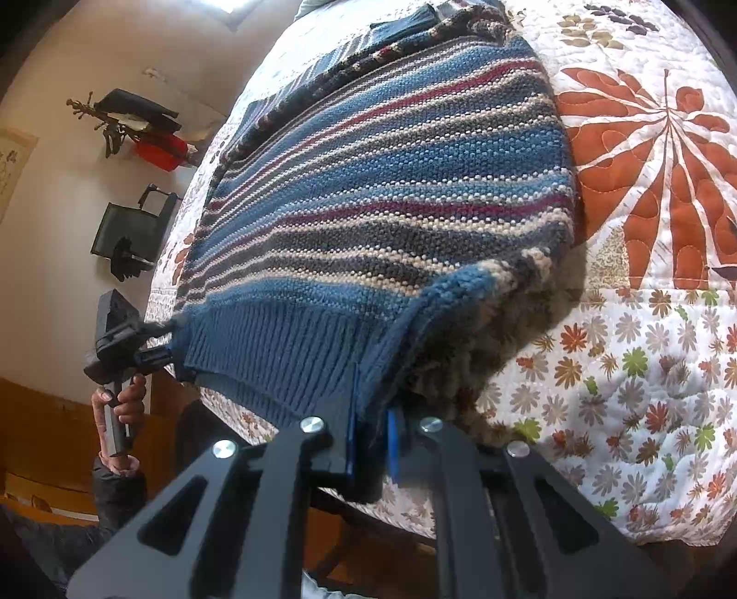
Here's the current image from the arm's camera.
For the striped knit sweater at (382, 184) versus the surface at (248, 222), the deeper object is the surface at (248, 222).
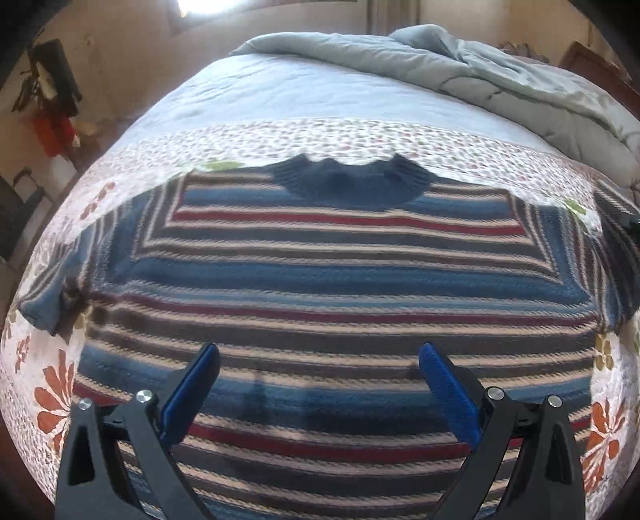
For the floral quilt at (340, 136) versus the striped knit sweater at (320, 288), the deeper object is the floral quilt.
